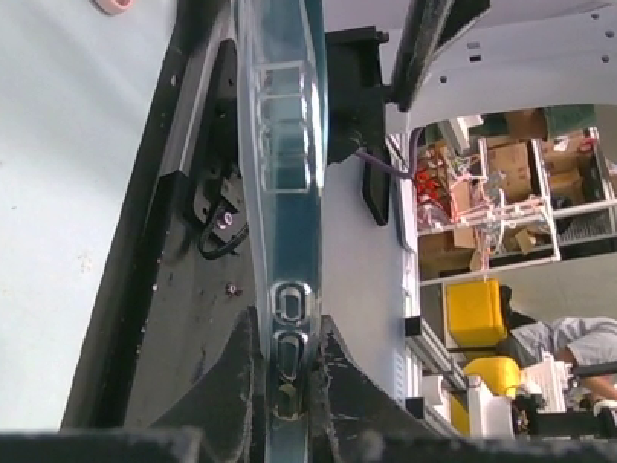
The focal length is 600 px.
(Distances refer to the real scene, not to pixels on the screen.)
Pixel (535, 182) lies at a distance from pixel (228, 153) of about 406.5 cm.
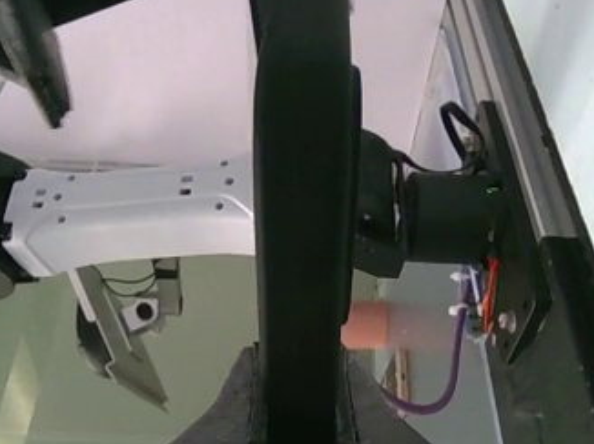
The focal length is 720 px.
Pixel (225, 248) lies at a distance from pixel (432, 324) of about 28.8 cm.
